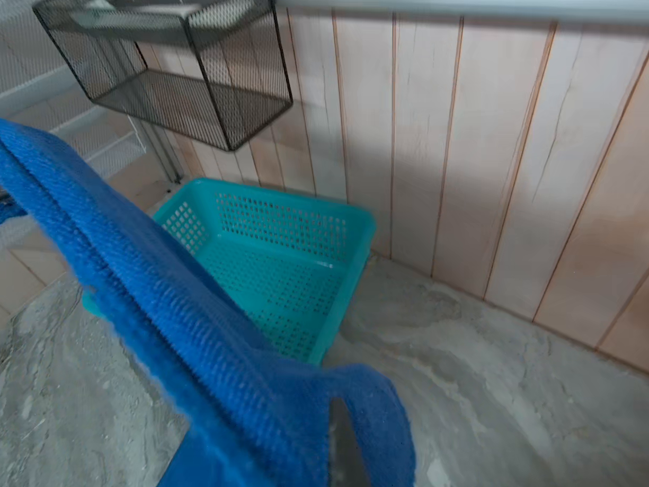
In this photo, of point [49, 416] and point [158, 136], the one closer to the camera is point [49, 416].
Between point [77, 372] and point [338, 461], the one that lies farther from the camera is point [77, 372].
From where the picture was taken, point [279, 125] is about 55.2 cm away.
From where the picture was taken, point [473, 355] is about 46.1 cm away.
